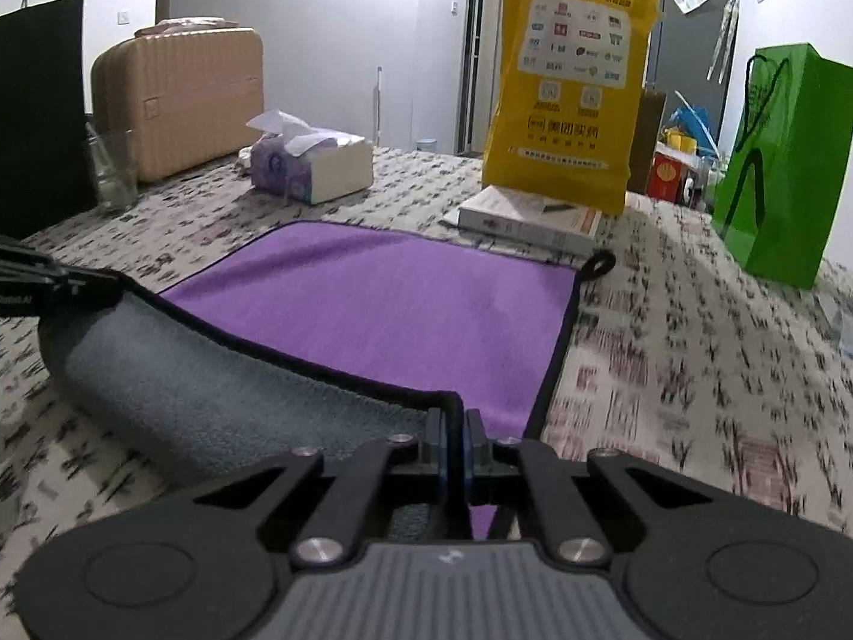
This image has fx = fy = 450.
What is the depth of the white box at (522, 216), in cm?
43.0
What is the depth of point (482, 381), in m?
0.236
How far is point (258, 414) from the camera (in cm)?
17.3
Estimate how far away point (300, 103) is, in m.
2.945
